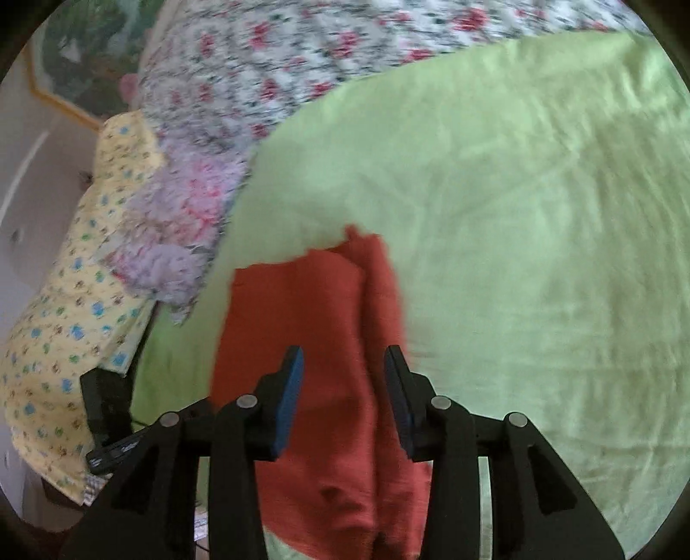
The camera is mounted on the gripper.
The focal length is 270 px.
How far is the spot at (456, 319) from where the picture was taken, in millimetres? Close to 180 millimetres.
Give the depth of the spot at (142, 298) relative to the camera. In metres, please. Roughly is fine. That's 0.48 metres.
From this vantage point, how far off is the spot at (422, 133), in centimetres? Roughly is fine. Approximately 25 centimetres.
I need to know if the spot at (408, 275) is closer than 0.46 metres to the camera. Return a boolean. True
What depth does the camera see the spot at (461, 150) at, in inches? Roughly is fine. 9 inches.
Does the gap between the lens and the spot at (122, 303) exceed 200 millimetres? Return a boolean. True
